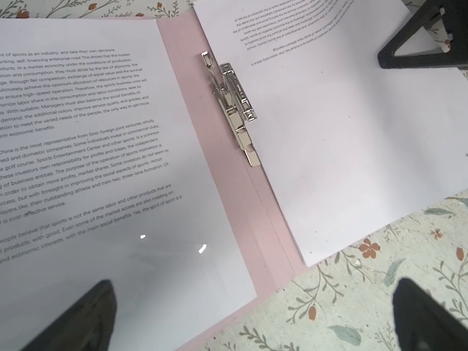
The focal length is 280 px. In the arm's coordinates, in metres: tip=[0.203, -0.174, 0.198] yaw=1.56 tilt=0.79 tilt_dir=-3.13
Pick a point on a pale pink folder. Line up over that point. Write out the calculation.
Pale pink folder: at (268, 248)
Spot straight below the gripper: (254, 259)
Offset right in the image ≈ 0.013 m
Offset up in the image ≈ 0.008 m
Image right, in the arm's axes = (cos(yaw), sin(yaw)) = (cos(1.56), sin(1.56)) = (0.011, 1.000)
Image up, in the arm's axes = (-sin(yaw), cos(yaw)) = (-1.000, 0.011)
Move = offset right × image right + offset up × image up = 0.013 × (0.011, 1.000) + 0.008 × (-1.000, 0.011) = (-0.008, 0.013) m
New position = tip + move = (0.203, -0.174) + (-0.008, 0.013) = (0.195, -0.161) m
Distance to move = √((-0.008)² + 0.013²) = 0.015 m
Already lined up (within 0.02 m)? 0.015 < 0.02, so yes
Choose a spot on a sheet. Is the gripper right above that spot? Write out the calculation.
Sheet: at (371, 142)
Spot straight below the gripper: (254, 259)
Offset right in the image ≈ 0.126 m
Offset up in the image ≈ 0.107 m
Image right, in the arm's axes = (cos(yaw), sin(yaw)) = (cos(1.56), sin(1.56)) = (0.011, 1.000)
Image up, in the arm's axes = (-sin(yaw), cos(yaw)) = (-1.000, 0.011)
Move = offset right × image right + offset up × image up = 0.126 × (0.011, 1.000) + 0.107 × (-1.000, 0.011) = (-0.106, 0.127) m
New position = tip + move = (0.203, -0.174) + (-0.106, 0.127) = (0.097, -0.047) m
Distance to move = √((-0.106)² + 0.127²) = 0.165 m
Lined up (within 0.02 m)? 0.165 ≥ 0.02, so no
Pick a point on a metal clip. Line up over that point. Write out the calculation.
Metal clip: at (234, 103)
Spot straight below the gripper: (254, 259)
Offset right in the image ≈ -0.021 m
Offset up in the image ≈ 0.146 m
Image right, in the arm's axes = (cos(yaw), sin(yaw)) = (cos(1.56), sin(1.56)) = (0.011, 1.000)
Image up, in the arm's axes = (-sin(yaw), cos(yaw)) = (-1.000, 0.011)
Move = offset right × image right + offset up × image up = -0.021 × (0.011, 1.000) + 0.146 × (-1.000, 0.011) = (-0.146, -0.019) m
New position = tip + move = (0.203, -0.174) + (-0.146, -0.019) = (0.057, -0.193) m
Distance to move = √((-0.146)² + (-0.019)²) = 0.147 m
Already lined up (within 0.02 m)? 0.147 ≥ 0.02, so no
